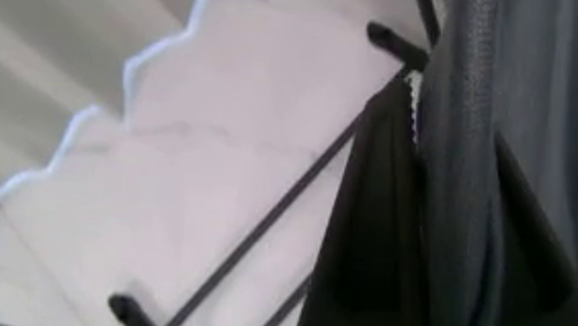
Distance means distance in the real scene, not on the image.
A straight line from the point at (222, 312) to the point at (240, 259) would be 0.1 m long.
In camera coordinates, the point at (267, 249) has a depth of 1.2 m.
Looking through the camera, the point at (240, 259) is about 1.2 m away.
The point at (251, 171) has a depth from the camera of 1.3 m.
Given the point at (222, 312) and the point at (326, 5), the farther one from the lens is the point at (326, 5).
